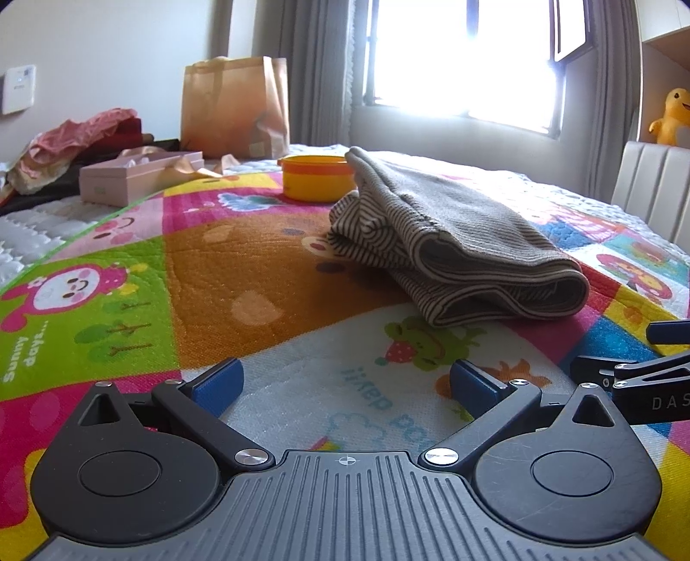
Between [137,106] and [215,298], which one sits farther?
[137,106]

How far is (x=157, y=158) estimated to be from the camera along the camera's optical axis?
0.570 meters

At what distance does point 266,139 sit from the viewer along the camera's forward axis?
34.75 inches

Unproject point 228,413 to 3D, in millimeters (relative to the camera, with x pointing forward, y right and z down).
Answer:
(120, -48, 53)

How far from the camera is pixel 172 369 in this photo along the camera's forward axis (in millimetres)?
137

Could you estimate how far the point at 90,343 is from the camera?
0.458 ft

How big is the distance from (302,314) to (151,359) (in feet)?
0.295

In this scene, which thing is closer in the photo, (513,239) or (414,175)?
(513,239)

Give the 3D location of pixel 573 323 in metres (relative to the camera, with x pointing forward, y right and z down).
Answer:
(0.199, 0.175, 0.028)

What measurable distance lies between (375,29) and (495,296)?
2384 mm

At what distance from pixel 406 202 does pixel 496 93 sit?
2.201 m

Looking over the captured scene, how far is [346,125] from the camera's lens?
199.9cm

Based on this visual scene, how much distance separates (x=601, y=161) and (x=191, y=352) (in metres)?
2.288

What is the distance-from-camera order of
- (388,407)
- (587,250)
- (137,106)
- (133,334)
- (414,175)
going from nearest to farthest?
1. (388,407)
2. (133,334)
3. (414,175)
4. (587,250)
5. (137,106)

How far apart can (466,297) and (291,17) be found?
8.039 feet

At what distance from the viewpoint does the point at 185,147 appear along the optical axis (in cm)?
92.1

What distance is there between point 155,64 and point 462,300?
159.5 cm

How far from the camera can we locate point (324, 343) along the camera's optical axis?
16.7 centimetres

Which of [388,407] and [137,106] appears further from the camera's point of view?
[137,106]

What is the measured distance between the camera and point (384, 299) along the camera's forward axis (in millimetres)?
208

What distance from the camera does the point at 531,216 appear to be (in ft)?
1.498

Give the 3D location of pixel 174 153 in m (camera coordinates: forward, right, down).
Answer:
(0.581, -0.367, -0.283)

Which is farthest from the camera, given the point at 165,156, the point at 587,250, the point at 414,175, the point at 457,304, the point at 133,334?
the point at 165,156
